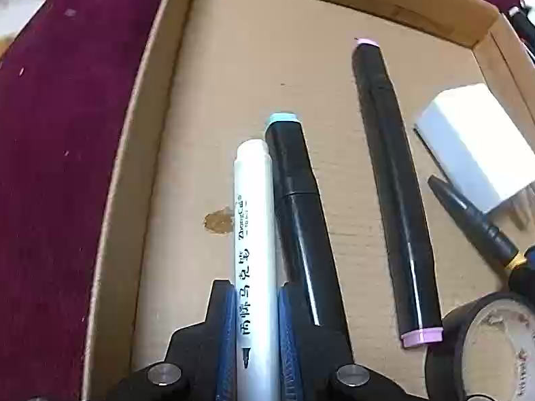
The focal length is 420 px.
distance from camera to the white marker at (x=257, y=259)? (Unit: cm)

Close to 12.6cm.

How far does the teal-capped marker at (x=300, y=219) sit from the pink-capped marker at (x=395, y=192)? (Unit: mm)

About 44mm, straight-line.

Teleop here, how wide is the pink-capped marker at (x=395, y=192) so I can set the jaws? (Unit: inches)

About 0.7in across.

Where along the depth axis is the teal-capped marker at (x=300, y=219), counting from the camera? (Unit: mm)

Close to 139mm.

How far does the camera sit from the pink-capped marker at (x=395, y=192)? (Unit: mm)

About 156mm.

